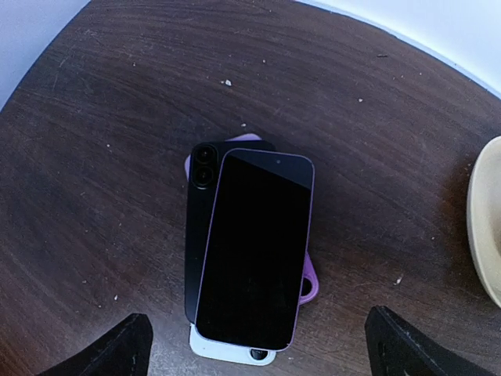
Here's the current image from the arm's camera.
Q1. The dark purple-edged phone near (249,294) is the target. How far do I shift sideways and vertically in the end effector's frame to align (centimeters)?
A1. The alignment correction needed for the dark purple-edged phone near (249,294) in the end effector's frame is 0.5cm left and 5.2cm down.

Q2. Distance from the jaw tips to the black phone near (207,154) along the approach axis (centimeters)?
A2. The approach-axis offset between the TCP and the black phone near (207,154) is 14.2cm.

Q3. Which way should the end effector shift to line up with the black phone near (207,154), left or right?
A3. Relative to the gripper, the black phone near (207,154) is on the left.

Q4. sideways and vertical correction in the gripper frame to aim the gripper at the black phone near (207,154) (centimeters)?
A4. Aligning the claw with the black phone near (207,154) in the gripper's own frame takes 4.0cm left and 2.5cm up.

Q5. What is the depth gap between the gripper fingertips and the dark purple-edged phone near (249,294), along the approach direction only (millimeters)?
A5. The forward distance from the fingertips along the gripper's pointing direction to the dark purple-edged phone near (249,294) is 68mm.

